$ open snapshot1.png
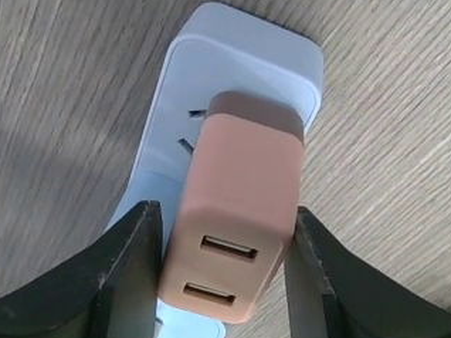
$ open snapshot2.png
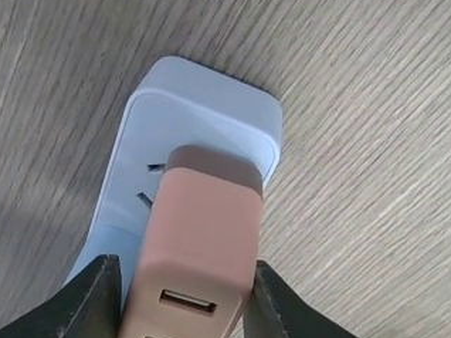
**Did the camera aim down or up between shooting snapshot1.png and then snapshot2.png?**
Up.

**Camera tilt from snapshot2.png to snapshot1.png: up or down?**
Down.

